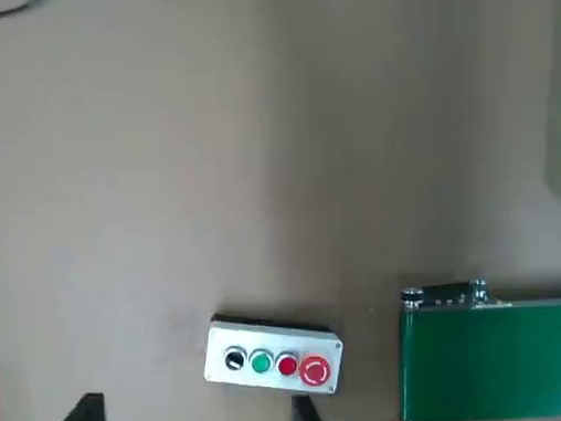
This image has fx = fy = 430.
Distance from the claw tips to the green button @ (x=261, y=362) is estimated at 39 cm.
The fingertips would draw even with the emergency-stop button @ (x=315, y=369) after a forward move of 36 cm.
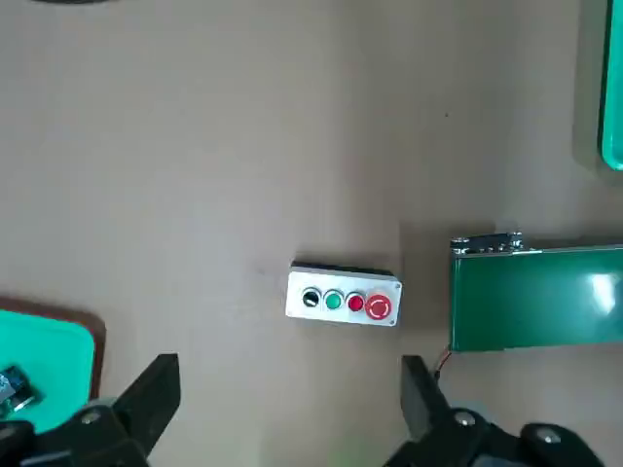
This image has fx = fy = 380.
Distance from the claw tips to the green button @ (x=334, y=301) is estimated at 41 cm.
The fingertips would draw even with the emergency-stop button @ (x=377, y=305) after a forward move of 39 cm.
